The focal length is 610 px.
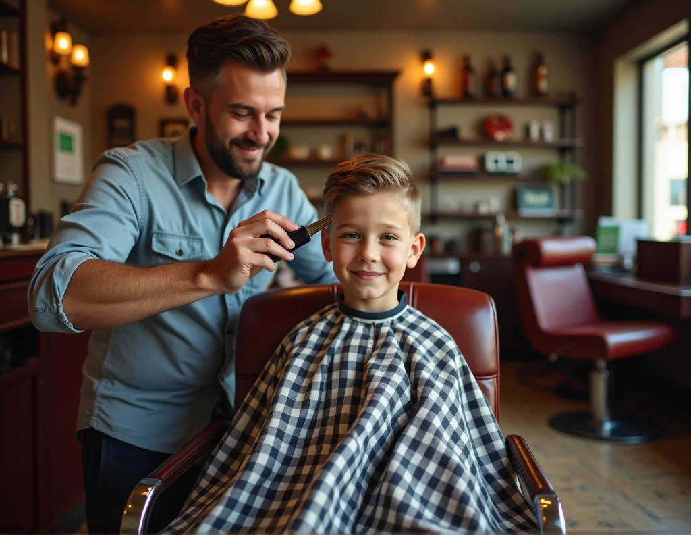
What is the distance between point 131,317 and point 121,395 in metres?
0.38

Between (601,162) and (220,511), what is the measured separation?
5.58 m

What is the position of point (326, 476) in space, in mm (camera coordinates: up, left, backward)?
(-365, 34, -1061)

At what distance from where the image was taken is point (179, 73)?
5.91m

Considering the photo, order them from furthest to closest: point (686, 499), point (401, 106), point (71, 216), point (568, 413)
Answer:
point (401, 106)
point (568, 413)
point (686, 499)
point (71, 216)

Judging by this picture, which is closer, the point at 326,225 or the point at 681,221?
the point at 326,225

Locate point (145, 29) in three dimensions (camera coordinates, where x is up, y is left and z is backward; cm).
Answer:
(223, 188, -570)

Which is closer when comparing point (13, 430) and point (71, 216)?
point (71, 216)

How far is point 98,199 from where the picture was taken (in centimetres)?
141

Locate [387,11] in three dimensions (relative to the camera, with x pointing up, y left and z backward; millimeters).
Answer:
(2214, -359, -5246)

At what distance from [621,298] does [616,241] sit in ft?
3.51

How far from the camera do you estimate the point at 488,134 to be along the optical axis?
19.2 ft

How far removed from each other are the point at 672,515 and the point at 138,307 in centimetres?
242

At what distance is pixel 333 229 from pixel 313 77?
4524mm

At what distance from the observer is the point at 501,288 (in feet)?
16.8

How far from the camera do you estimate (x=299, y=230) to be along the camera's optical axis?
4.10 ft

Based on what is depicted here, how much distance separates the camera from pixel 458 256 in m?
5.21

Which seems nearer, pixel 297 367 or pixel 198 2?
pixel 297 367

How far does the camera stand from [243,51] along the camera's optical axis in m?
1.48

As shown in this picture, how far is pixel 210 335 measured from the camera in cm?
160

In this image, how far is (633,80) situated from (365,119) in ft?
7.92

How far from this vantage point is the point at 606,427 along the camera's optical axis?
3.51 metres

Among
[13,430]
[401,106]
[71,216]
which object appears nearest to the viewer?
[71,216]
